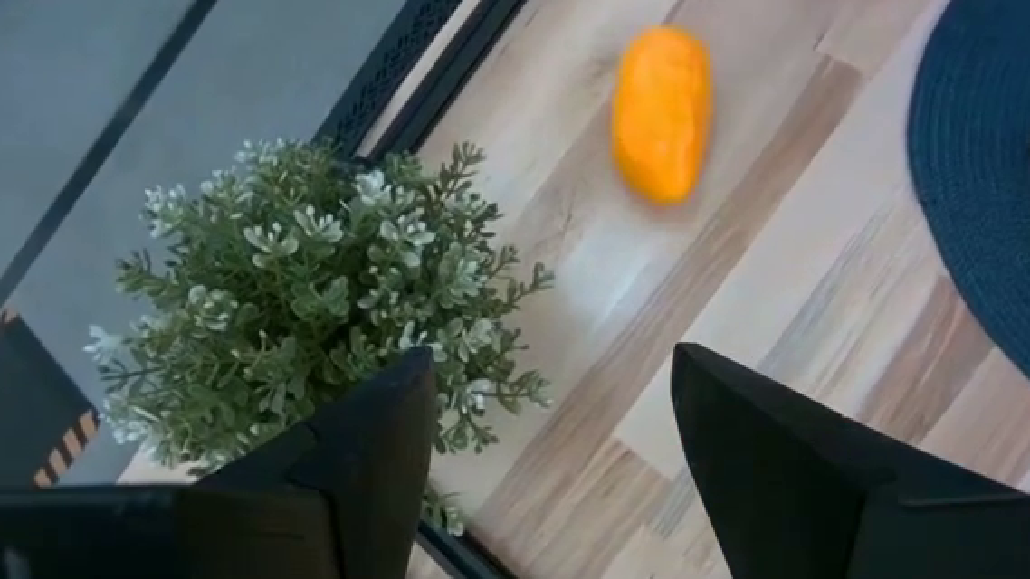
To stretch a string straight from the camera to one object, which needs the longer string, the orange pepper at (x=663, y=100) or the bushy potted plant at (x=333, y=266)?
1) the orange pepper
2) the bushy potted plant
1)

Advising a photographer using on-camera flash on two matching objects: which risks being underexposed, the bushy potted plant at (x=333, y=266) or the orange pepper at (x=663, y=100)?
1) the bushy potted plant
2) the orange pepper
2)

If a loop walks image rows from top to bottom, which of the orange pepper at (x=663, y=100) or the bushy potted plant at (x=333, y=266) does it hit first?
1) the bushy potted plant
2) the orange pepper
2)

Putting the bushy potted plant at (x=333, y=266) and the orange pepper at (x=663, y=100) in a lunchbox without changing their sideways order in the image, on which side does the orange pepper at (x=663, y=100) end up: right or left?
1) right
2) left
1)

Is pulling the bushy potted plant at (x=333, y=266) to the right in the photo a way to move it away from the orange pepper at (x=663, y=100)?
1) yes
2) no
2)

